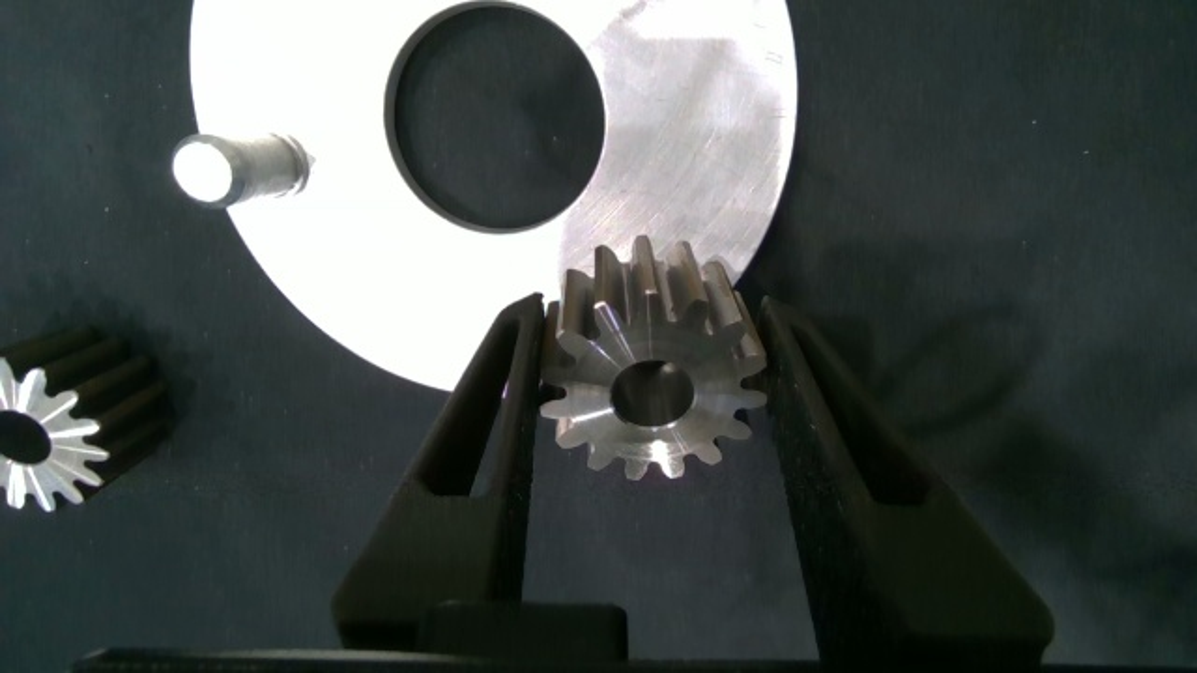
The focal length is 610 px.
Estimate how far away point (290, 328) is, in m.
0.159
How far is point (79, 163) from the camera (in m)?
0.145
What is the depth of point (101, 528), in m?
0.181
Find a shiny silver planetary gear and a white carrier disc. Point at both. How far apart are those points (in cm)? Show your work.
Shiny silver planetary gear: at (651, 389), depth ≈ 11.7 cm
White carrier disc: at (692, 152), depth ≈ 13.7 cm
Gap in the image plane ≈ 5.3 cm
Depth gap = 13.7 - 11.7 = 2.0 cm
Total distance = √(gap in the image plane² + depth gap²) = √(5.3² + 2.0²) = 5.7 cm
